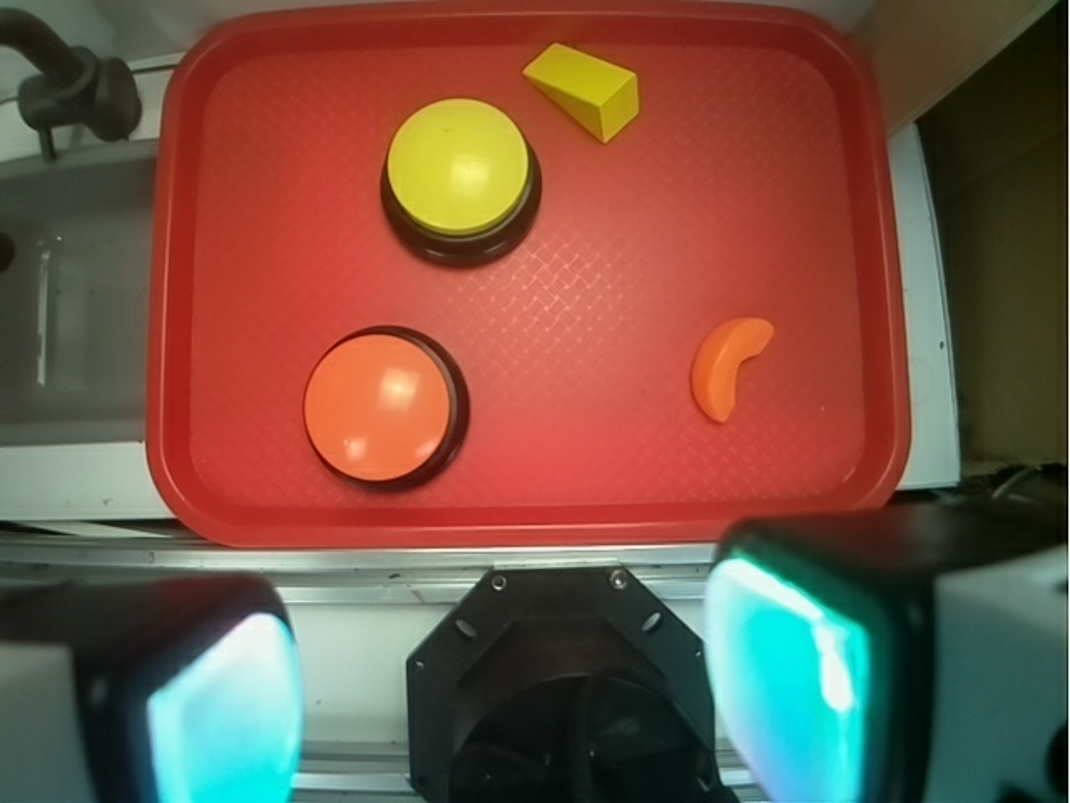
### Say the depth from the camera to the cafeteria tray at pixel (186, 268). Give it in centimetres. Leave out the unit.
30

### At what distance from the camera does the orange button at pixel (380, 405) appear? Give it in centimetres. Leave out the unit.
27

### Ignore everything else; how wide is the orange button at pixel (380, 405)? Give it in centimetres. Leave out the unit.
8

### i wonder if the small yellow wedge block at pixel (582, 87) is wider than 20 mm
Yes.

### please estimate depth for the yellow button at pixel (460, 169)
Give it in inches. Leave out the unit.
11

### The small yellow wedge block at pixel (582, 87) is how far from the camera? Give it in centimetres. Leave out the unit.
29

